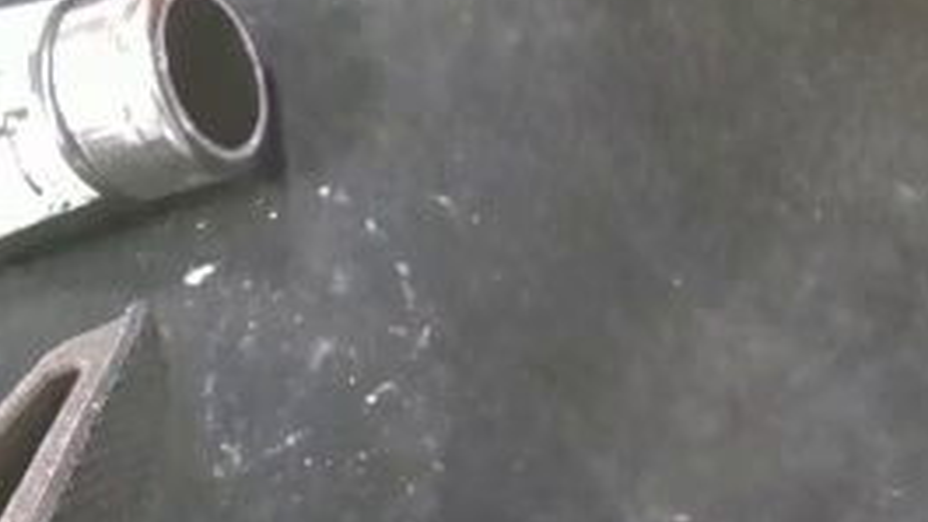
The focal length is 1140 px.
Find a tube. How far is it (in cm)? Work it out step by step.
Location: (47, 131)
Opposite edges: (25, 6), (66, 226)
Apparent size = sqrt((66 - 25)^2 + (226 - 6)^2) = 224 px
Real size ≈ 5.0 cm
Distance from the camera = focal length * real size / apparent size = 1140 * 5.0 / 224 = 25.4 cm
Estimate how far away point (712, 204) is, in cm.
26.4
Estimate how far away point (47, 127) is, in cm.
25.4
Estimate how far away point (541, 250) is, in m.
0.27
